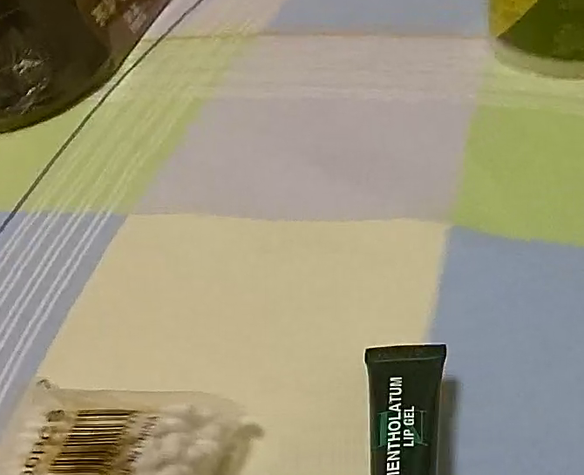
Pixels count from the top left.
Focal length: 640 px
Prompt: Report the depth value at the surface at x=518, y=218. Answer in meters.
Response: 0.255

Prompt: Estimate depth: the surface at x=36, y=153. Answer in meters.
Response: 0.353

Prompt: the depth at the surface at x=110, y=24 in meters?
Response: 0.404

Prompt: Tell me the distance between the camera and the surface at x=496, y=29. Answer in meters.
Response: 0.344

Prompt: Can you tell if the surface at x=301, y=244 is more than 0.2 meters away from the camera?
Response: yes

